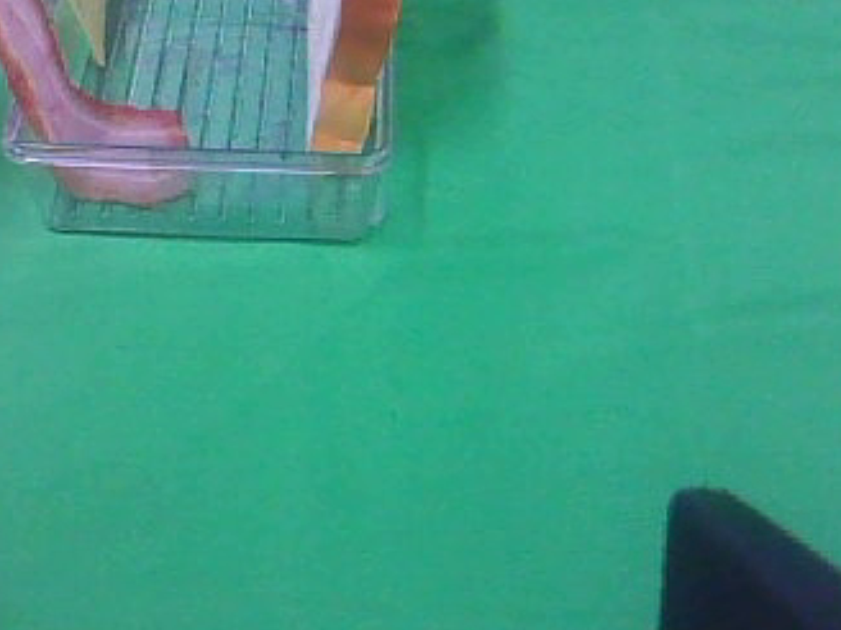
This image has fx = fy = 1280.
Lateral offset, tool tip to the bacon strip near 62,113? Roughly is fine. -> 0.08 m to the left.
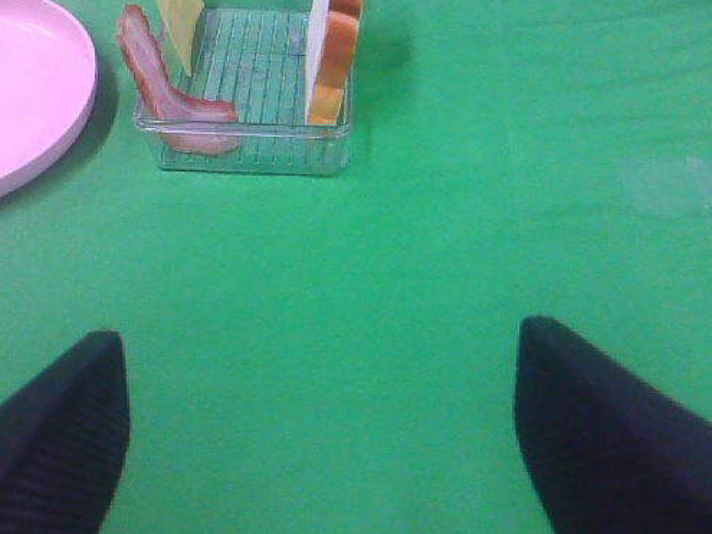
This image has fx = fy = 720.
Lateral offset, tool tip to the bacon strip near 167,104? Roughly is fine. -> 0.08 m to the left.
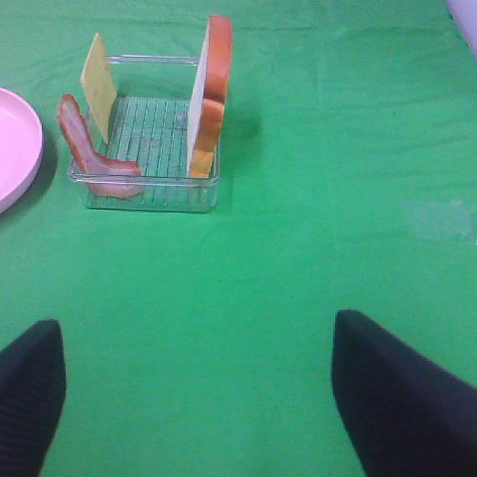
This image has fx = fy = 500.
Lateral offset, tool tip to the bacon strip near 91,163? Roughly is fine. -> 0.08 m to the left.
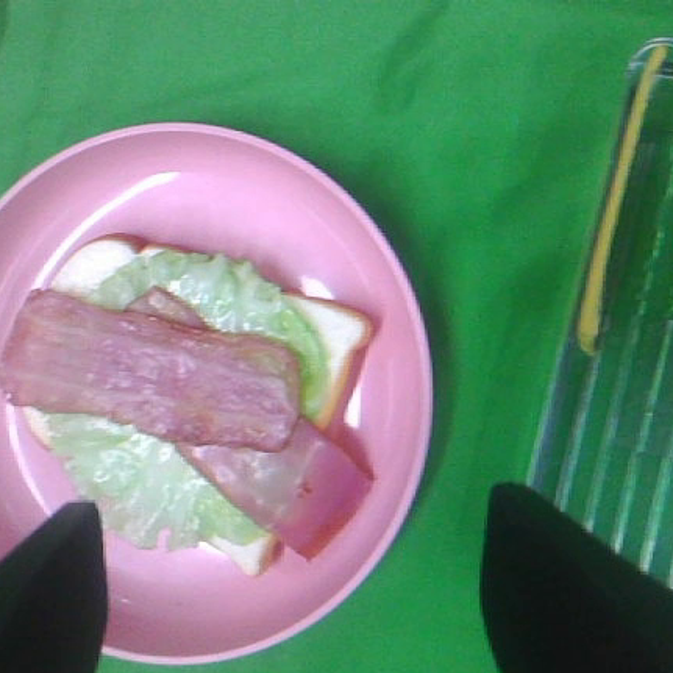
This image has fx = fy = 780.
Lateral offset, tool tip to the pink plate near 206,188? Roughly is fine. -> 0.03 m to the left.
